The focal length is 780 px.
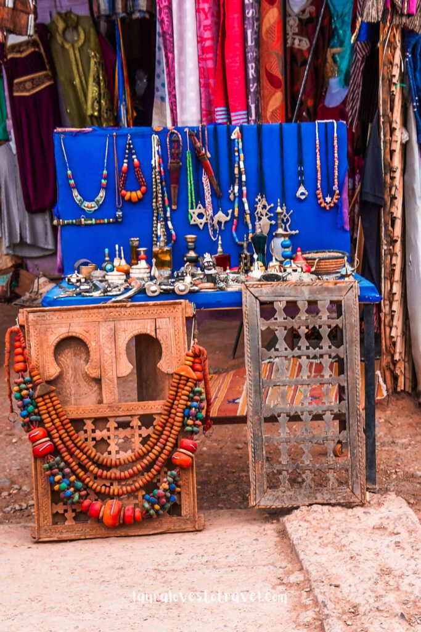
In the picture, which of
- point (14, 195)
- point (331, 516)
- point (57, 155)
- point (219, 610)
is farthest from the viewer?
point (14, 195)

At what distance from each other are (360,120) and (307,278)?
236cm

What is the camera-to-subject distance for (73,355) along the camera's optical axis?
155 inches

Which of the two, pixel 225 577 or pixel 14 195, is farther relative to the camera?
pixel 14 195

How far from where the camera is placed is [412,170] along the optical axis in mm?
5570

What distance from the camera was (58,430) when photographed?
3.83 metres

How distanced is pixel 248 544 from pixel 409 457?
1847 mm

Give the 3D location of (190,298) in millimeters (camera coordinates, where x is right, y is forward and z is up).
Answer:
(-102, 4012, 91)

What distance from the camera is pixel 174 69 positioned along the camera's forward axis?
5586 millimetres

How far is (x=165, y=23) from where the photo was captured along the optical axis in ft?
18.2

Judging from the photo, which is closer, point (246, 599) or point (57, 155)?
point (246, 599)

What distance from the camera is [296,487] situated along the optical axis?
3979mm

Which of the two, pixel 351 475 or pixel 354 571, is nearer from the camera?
pixel 354 571

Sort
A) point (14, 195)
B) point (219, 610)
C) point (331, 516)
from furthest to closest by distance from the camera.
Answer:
point (14, 195) → point (331, 516) → point (219, 610)

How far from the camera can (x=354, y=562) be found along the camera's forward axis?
10.7 ft

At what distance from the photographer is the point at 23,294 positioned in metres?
8.28

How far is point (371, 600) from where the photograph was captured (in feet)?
9.63

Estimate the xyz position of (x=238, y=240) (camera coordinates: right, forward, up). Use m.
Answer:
(0.17, 4.75, 0.46)

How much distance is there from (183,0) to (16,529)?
12.2ft

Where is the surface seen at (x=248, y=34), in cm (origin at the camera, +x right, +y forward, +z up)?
(27, 550, 199)

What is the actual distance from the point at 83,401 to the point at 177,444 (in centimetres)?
52

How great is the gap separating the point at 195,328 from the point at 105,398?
1.90 ft

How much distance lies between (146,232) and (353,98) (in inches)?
83.6
